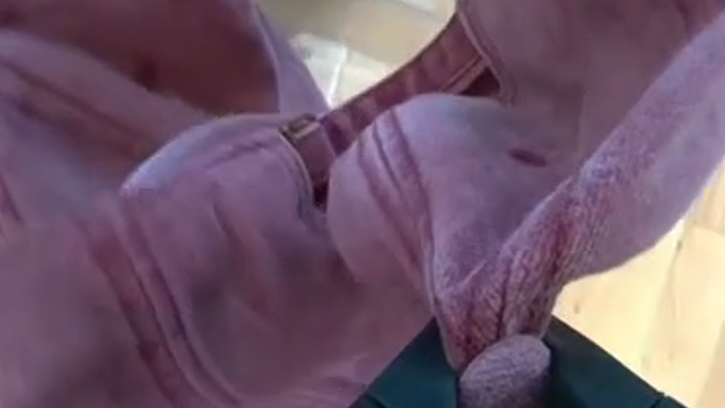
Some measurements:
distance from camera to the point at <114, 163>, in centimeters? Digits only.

20.8

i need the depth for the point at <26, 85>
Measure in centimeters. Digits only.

19.1

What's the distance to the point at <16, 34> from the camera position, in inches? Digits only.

7.4

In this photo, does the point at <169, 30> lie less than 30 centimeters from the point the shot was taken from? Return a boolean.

true

